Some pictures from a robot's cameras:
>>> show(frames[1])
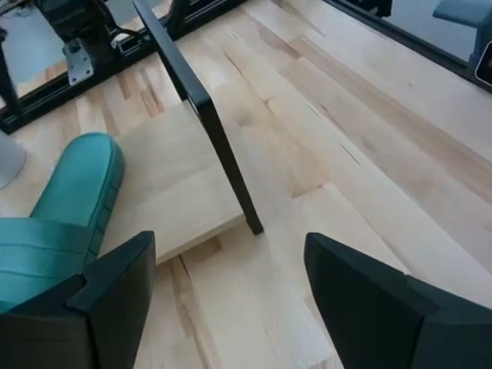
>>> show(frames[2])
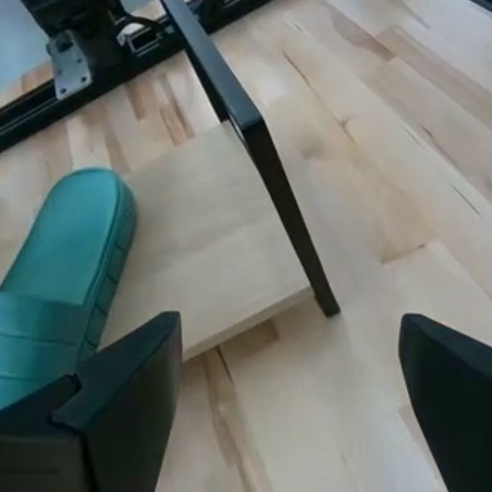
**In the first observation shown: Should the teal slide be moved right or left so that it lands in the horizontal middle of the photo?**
Right.

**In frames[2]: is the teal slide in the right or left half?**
Left.

